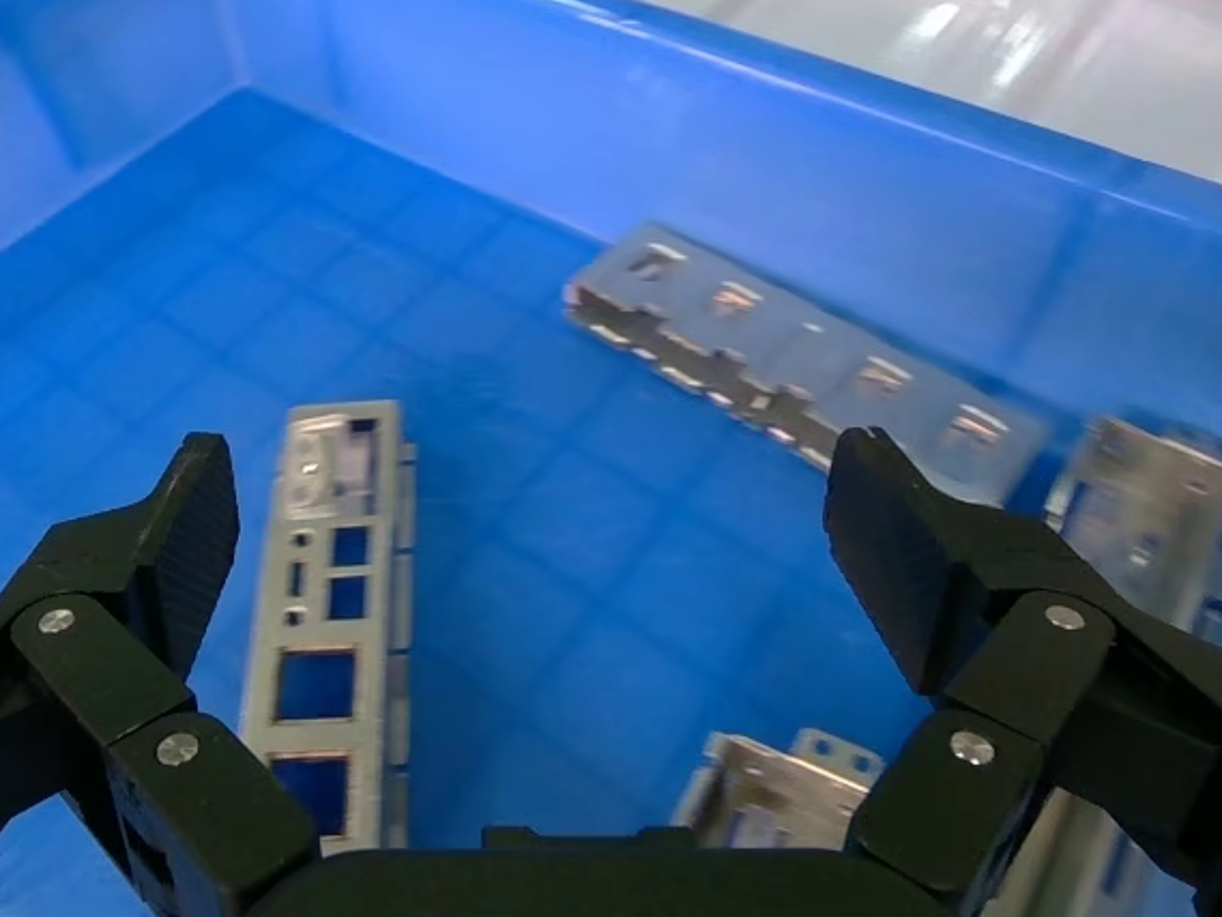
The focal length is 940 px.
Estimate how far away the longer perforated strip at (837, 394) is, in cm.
23.9
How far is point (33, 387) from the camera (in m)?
0.288
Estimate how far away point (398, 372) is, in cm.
27.6
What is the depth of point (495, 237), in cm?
30.7
